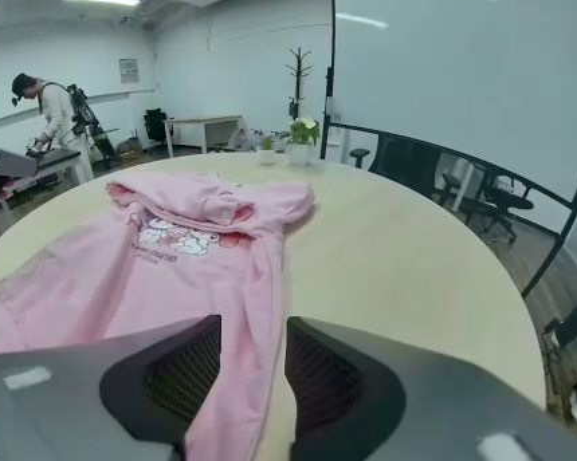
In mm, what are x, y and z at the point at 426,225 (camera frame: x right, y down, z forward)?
(261, -6, 357)

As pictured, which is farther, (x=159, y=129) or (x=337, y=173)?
(x=159, y=129)

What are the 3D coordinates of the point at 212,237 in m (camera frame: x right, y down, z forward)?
(-0.103, 0.011, 0.263)

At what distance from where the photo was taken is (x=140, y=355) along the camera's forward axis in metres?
0.056

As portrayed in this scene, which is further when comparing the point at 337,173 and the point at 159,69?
the point at 159,69

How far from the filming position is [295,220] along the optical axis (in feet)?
1.086

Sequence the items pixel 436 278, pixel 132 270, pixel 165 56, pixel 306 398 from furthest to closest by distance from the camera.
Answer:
pixel 165 56 > pixel 436 278 > pixel 132 270 > pixel 306 398

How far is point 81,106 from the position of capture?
1005mm

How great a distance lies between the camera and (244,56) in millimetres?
2587

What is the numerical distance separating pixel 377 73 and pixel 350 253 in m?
0.959

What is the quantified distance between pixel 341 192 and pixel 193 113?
4.303m

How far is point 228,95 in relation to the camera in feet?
9.944

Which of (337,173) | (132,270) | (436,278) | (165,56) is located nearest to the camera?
(132,270)

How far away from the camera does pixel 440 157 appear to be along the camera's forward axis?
1.169 metres

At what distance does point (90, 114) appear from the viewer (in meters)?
1.116

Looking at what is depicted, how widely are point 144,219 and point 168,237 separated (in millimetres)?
78

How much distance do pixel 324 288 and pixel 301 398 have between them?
136mm

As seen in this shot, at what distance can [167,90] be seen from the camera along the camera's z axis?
3412 mm

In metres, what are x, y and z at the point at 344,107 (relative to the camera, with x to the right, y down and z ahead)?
(0.314, -0.647, 0.978)

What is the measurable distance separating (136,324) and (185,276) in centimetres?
7.1

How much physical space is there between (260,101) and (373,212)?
3.265 meters

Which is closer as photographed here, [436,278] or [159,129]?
[436,278]

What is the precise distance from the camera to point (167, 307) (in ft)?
0.532
